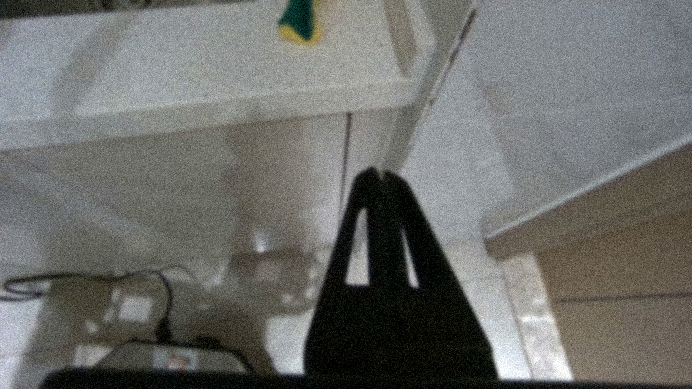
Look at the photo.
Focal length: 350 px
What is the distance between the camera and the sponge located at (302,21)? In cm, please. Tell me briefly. Maybe 27.5 cm.
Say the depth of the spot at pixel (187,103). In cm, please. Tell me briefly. Estimated at 26.9 cm.
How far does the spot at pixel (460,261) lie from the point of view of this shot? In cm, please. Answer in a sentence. Its depth is about 112.4 cm.
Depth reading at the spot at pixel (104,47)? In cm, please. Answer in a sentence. I'd say 28.0 cm.
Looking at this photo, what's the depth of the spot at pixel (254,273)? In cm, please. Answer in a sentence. I'd say 105.6 cm.
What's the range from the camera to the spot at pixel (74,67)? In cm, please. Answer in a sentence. The camera is 27.3 cm from the spot at pixel (74,67).
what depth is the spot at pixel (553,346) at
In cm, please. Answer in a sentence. It's roughly 108.0 cm from the lens.
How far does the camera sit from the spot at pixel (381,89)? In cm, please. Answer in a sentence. It's about 29.1 cm away.
